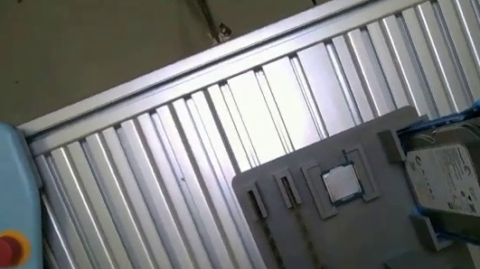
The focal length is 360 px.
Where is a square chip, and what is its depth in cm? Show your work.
Pixel: (342, 182)
Opposite edges: (335, 167), (348, 199)
Apparent size = sqrt((348 - 335)**2 + (199 - 167)**2) = 35 px
Actual size ~ 3.5 cm
Depth = focal length * actual size / apparent size = 360 * 3.5 / 35 = 36.0 cm
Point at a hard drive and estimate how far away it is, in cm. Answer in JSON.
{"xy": [465, 194], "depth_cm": 27.4}
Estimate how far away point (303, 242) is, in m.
0.37
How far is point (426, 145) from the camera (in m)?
0.30
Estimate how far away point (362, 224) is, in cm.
37.3
